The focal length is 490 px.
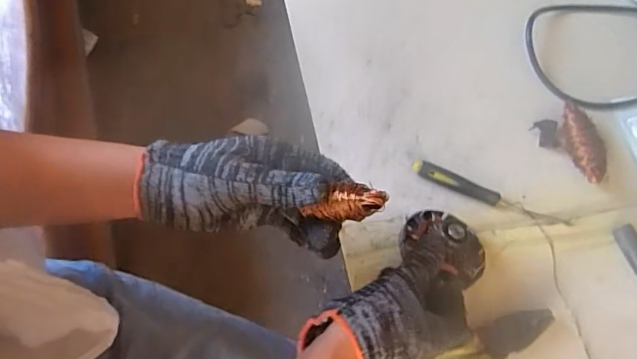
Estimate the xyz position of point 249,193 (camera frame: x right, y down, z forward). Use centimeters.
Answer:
(-4.6, 0.9, 32.6)

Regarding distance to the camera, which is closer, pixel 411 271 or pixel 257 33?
pixel 411 271

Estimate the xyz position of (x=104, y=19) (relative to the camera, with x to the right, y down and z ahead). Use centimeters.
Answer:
(-42.7, -31.8, 97.9)

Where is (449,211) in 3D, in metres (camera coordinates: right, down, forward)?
(0.126, 0.031, 0.472)

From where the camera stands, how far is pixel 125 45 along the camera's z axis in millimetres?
1004

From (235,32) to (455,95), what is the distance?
2.139 feet

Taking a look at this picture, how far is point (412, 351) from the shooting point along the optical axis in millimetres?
357

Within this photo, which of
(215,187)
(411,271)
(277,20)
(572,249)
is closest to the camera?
(215,187)

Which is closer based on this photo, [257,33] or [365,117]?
[365,117]

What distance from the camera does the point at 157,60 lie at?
3.368ft

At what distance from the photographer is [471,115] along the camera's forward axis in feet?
1.634

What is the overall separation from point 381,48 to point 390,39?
14 millimetres

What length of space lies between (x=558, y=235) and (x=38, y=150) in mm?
455

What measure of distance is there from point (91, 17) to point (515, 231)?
2.927ft

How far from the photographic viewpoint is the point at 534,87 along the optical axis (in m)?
0.508

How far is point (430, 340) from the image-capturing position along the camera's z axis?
1.202 feet

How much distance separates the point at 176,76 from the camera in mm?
1043

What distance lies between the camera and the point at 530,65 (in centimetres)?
51.5

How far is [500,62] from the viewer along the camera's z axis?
516 millimetres

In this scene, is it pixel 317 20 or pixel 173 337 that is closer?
pixel 173 337

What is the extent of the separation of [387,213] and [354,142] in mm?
80

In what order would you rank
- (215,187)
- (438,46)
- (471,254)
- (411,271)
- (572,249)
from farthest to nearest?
(438,46) → (572,249) → (471,254) → (411,271) → (215,187)

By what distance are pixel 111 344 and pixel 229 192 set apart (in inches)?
7.96
